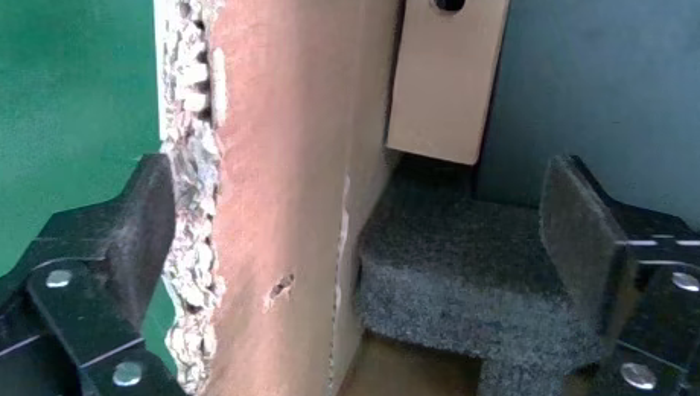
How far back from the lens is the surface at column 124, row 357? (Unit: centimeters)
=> Roughly 9.4 centimeters.
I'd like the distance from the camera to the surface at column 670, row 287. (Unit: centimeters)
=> Roughly 11.6 centimeters.
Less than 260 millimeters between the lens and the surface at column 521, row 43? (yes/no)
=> No.
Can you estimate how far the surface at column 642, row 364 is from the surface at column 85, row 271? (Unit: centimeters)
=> Roughly 8.9 centimeters.
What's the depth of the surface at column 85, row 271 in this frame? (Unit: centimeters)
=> Roughly 11.4 centimeters.
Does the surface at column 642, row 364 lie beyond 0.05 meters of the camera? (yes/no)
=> Yes.
